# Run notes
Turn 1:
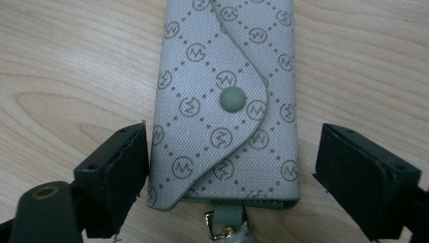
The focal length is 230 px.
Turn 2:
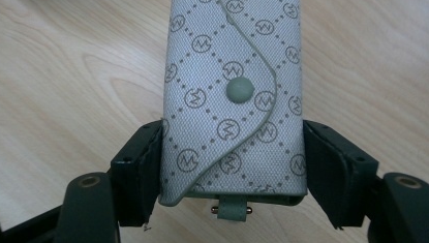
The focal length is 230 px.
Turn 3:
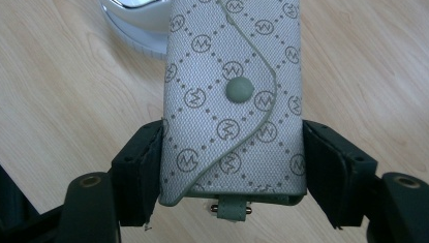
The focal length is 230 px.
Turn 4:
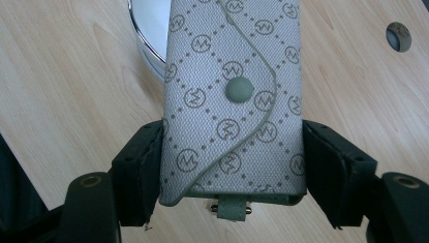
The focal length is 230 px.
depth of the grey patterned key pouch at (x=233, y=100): 8.4 centimeters
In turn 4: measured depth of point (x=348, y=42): 32.3 centimeters
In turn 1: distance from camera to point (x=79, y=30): 12.4 centimeters
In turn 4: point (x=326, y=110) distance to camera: 30.1 centimeters
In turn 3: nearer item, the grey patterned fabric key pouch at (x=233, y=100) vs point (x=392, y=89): the grey patterned fabric key pouch at (x=233, y=100)
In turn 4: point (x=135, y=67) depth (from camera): 24.9 centimeters
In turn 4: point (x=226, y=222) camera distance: 25.1 centimeters
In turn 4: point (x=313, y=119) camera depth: 29.4 centimeters
